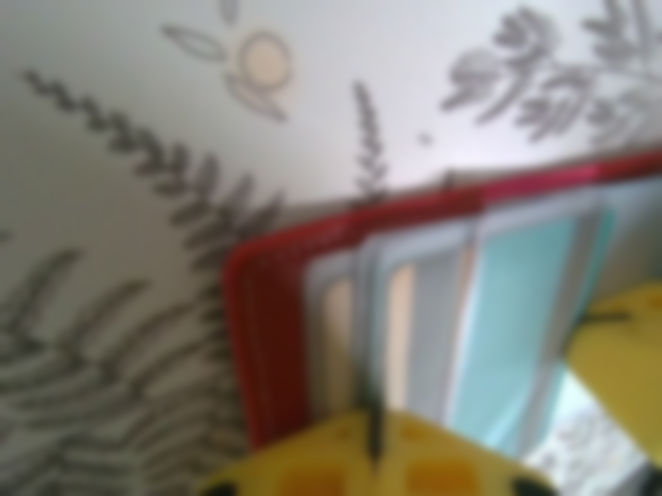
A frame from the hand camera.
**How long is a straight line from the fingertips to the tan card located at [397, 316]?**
Estimated at 2.7 centimeters.

